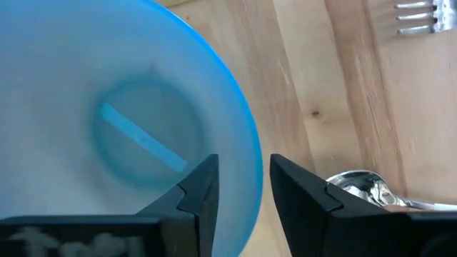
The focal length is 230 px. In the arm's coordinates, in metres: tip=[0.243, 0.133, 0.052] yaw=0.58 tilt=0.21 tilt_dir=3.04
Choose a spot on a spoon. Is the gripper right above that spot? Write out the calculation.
Spoon: pixel (360, 182)
Spot straight below the gripper: (255, 137)
Gap right in the image ~ 0.073 m
Gap up in the image ~ -0.030 m
Image right, in the arm's axes = (cos(yaw), sin(yaw)) = (cos(0.58), sin(0.58)) = (0.836, 0.548)
Image up, in the arm's axes = (-sin(yaw), cos(yaw)) = (-0.548, 0.836)
Move = gap right * image right + gap up * image up = 0.073 * (0.836, 0.548) + (-0.030) * (-0.548, 0.836) = (0.077, 0.015) m
Goal = tip + move = (0.243, 0.133) + (0.077, 0.015) = (0.320, 0.148) m
Length of the move = sqrt(0.077**2 + 0.015**2) = 0.078 m
Lined up (within 0.02 m)? 0.078 >= 0.02, so no
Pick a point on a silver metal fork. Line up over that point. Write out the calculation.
Silver metal fork: pixel (437, 17)
Spot straight below the gripper: (255, 137)
Gap right in the image ~ 0.106 m
Gap up in the image ~ 0.075 m
Image right, in the arm's axes = (cos(yaw), sin(yaw)) = (cos(0.58), sin(0.58)) = (0.836, 0.548)
Image up, in the arm's axes = (-sin(yaw), cos(yaw)) = (-0.548, 0.836)
Move = gap right * image right + gap up * image up = 0.106 * (0.836, 0.548) + 0.075 * (-0.548, 0.836) = (0.048, 0.121) m
Goal = tip + move = (0.243, 0.133) + (0.048, 0.121) = (0.291, 0.254) m
Length of the move = sqrt(0.048**2 + 0.121**2) = 0.130 m
Lined up to begin with (within 0.02 m)? 0.130 >= 0.02, so no
